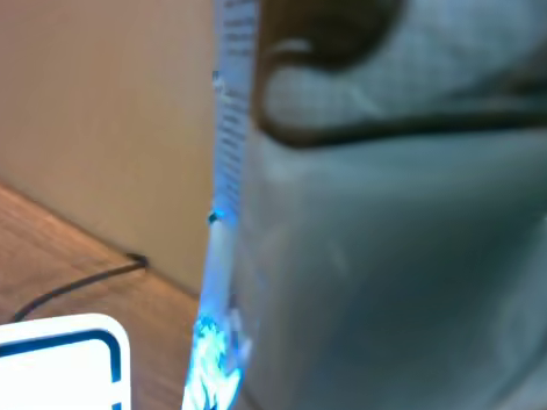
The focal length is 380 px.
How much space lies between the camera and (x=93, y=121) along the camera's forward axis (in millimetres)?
255

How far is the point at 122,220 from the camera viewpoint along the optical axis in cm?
32.3

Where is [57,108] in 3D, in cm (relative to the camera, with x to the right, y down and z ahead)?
(-14.1, -6.3, 25.1)

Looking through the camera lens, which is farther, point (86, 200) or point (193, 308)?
point (193, 308)

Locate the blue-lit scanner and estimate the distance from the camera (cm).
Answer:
[38,362], 18.6 cm

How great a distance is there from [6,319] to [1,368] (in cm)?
10.4

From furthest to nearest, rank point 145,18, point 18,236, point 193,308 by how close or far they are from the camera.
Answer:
point 193,308 → point 18,236 → point 145,18

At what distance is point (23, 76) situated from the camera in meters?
0.237

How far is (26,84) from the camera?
0.241 metres

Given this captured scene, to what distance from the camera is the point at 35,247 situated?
297mm

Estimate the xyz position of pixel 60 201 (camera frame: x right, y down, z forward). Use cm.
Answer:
(-17.3, -0.3, 31.3)

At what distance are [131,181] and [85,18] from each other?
0.385 feet

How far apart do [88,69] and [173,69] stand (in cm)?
5.2

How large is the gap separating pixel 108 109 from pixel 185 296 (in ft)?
0.673

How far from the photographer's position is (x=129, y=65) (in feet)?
0.739

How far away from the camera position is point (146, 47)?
0.216 m

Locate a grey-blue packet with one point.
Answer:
[446,229]

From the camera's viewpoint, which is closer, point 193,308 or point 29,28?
point 29,28

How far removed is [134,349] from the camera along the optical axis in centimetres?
31.5
